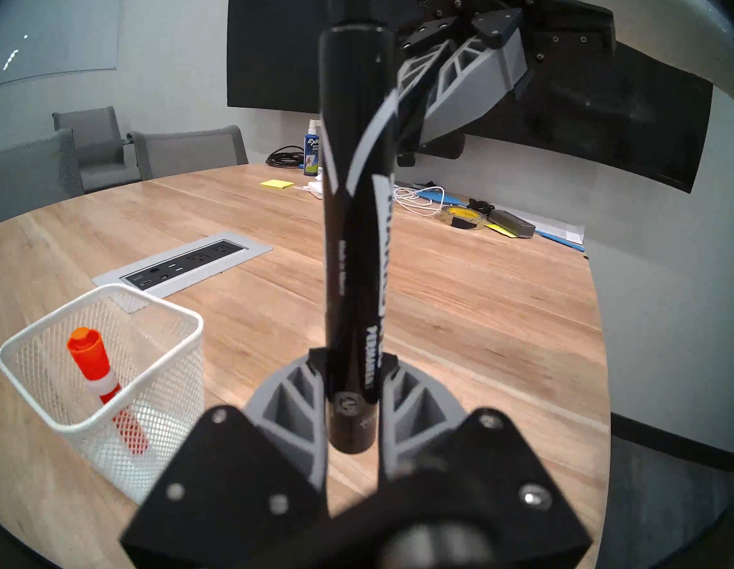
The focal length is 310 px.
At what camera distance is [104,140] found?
1.738m

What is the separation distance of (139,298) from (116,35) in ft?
8.988

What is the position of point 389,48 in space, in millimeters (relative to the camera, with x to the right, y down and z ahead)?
(6, -56, 66)

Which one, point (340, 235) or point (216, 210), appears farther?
point (216, 210)

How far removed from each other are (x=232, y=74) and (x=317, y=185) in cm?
77.8

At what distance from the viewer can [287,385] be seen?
3.62 inches

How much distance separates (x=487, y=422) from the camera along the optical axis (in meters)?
0.073

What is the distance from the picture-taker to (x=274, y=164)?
115.8 centimetres

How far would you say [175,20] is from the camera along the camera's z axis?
51.19 inches

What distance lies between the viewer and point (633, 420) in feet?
3.504

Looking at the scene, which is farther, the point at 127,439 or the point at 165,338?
the point at 165,338

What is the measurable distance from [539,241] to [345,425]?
774 mm

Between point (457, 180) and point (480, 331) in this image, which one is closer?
point (480, 331)

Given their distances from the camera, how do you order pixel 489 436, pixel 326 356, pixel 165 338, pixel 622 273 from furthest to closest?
pixel 622 273 > pixel 165 338 > pixel 326 356 > pixel 489 436

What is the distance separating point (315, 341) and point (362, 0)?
1.006 feet

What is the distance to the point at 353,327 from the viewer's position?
0.099 m

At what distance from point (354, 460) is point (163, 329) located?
0.166 m

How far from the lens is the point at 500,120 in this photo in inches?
31.72

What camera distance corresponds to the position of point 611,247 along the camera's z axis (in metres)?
0.896

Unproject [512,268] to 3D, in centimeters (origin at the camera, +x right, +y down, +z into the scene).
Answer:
(27.3, -2.9, 57.0)

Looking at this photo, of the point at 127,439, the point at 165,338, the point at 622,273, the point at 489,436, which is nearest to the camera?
the point at 489,436

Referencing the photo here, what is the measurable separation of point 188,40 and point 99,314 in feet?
6.145

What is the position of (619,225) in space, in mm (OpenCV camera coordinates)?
(779, -175, 860)
